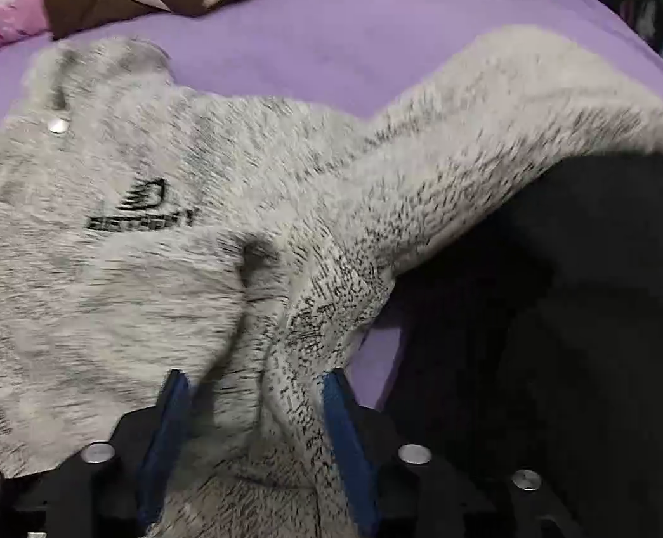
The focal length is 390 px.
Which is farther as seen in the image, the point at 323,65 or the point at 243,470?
the point at 323,65

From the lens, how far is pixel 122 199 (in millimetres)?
239

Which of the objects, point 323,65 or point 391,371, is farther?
point 323,65

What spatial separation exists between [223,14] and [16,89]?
0.37 meters

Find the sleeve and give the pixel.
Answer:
[485,128]

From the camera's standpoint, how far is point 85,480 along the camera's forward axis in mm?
56

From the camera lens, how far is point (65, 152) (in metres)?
0.27

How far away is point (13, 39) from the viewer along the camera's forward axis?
1.803ft

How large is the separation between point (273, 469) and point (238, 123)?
221 millimetres

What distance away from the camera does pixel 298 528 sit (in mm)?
158

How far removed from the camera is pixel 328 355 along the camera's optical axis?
0.18 m

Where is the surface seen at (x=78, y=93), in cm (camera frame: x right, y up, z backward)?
(-23.6, 17.8, -29.4)

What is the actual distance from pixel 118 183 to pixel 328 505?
0.25 meters

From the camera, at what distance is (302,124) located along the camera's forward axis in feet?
0.84

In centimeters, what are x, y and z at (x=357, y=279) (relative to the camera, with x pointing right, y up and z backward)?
(1.2, -0.5, -17.9)

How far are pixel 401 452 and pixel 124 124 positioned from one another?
0.31m

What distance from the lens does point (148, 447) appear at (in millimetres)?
73
